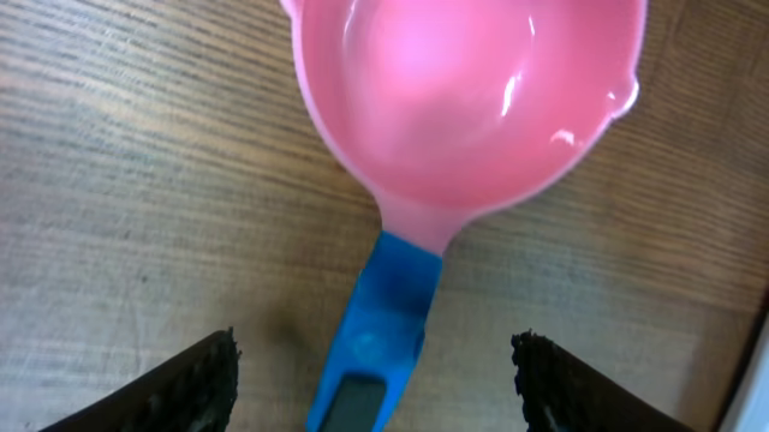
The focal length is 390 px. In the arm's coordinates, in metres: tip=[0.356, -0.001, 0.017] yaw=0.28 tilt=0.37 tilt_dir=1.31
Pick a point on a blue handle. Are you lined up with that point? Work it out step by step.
Blue handle: pixel (375, 352)
Spot straight below the gripper: (376, 342)
Gap right in the image ≈ 0.000 m
Gap up in the image ≈ -0.004 m
Image right, in the arm's axes = (cos(yaw), sin(yaw)) = (cos(0.28), sin(0.28)) = (0.961, 0.276)
Image up, in the arm's axes = (-sin(yaw), cos(yaw)) = (-0.276, 0.961)
Move = gap right × image right + gap up × image up = 0.000 × (0.961, 0.276) + (-0.004) × (-0.276, 0.961) = (0.001, -0.004) m
Goal = tip + move = (0.356, -0.001) + (0.001, -0.004) = (0.357, -0.005) m
Length of the move = √(0.001² + (-0.004)²) = 0.004 m
Lined up (within 0.02 m)? 0.004 < 0.02, so yes
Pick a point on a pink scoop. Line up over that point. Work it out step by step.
Pink scoop: pixel (465, 91)
Spot straight below the gripper: (376, 342)
Gap right in the image ≈ 0.029 m
Gap up in the image ≈ 0.067 m
Image right, in the arm's axes = (cos(yaw), sin(yaw)) = (cos(0.28), sin(0.28)) = (0.961, 0.276)
Image up, in the arm's axes = (-sin(yaw), cos(yaw)) = (-0.276, 0.961)
Move = gap right × image right + gap up × image up = 0.029 × (0.961, 0.276) + 0.067 × (-0.276, 0.961) = (0.009, 0.072) m
Goal = tip + move = (0.356, -0.001) + (0.009, 0.072) = (0.365, 0.071) m
Length of the move = √(0.009² + 0.072²) = 0.073 m
Lined up already (within 0.02 m)? 0.073 ≥ 0.02, so no
